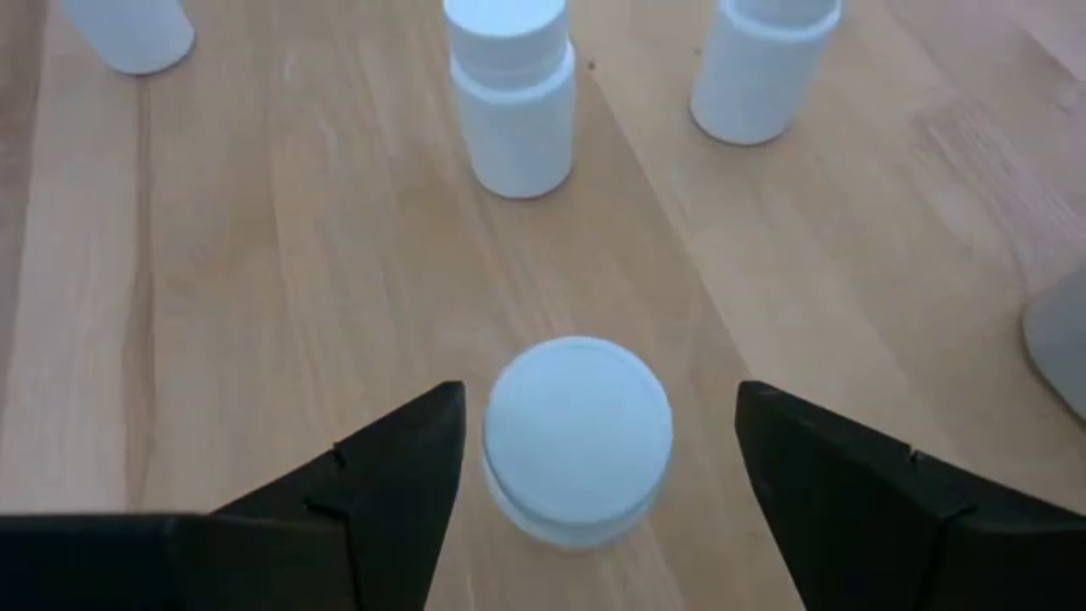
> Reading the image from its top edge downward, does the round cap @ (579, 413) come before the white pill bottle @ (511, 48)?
no
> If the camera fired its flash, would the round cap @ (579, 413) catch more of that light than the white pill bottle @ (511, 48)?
yes
